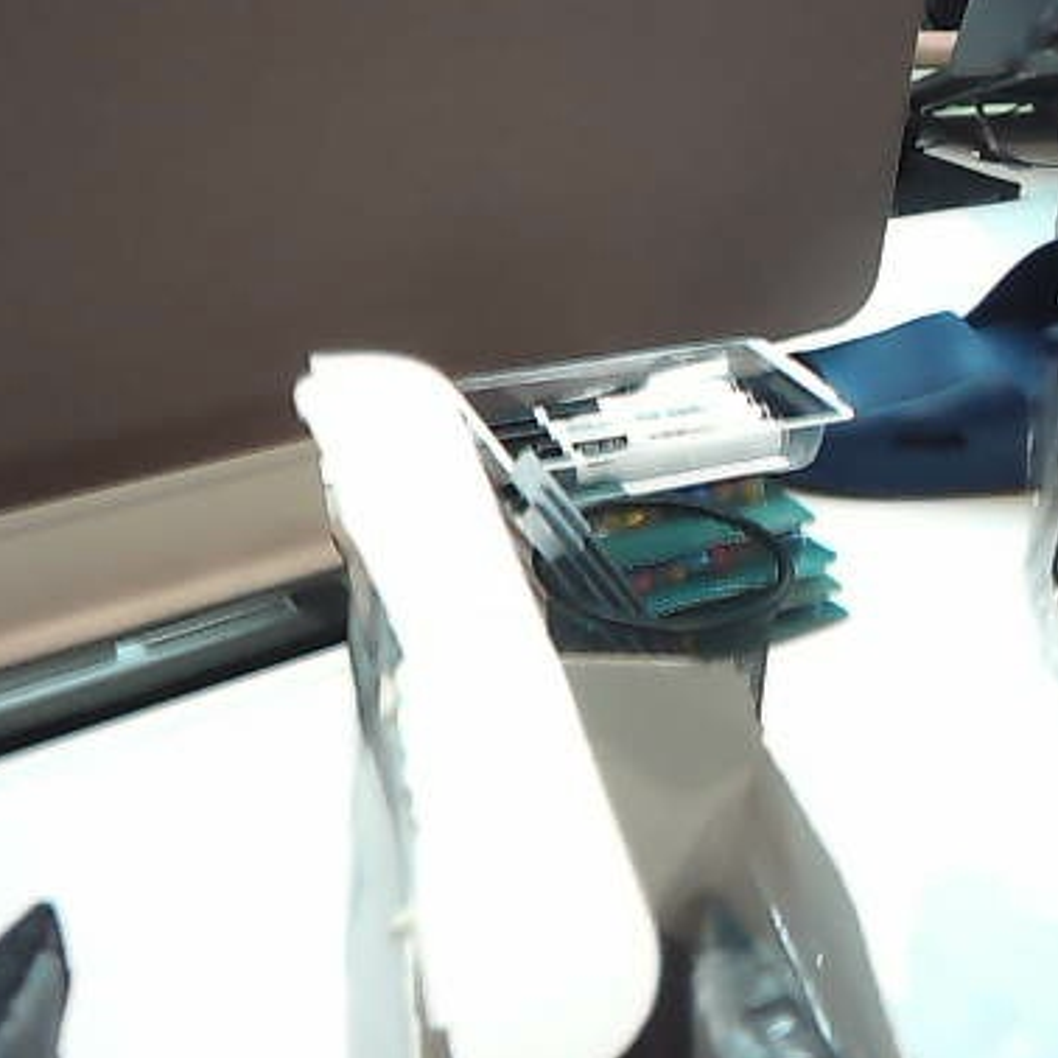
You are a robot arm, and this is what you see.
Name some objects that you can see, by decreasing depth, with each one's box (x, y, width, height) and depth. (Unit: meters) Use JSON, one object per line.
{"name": "clear plastic tray", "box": [459, 339, 392, 159], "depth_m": 0.604}
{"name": "black cable", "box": [532, 495, 263, 160], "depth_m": 0.419}

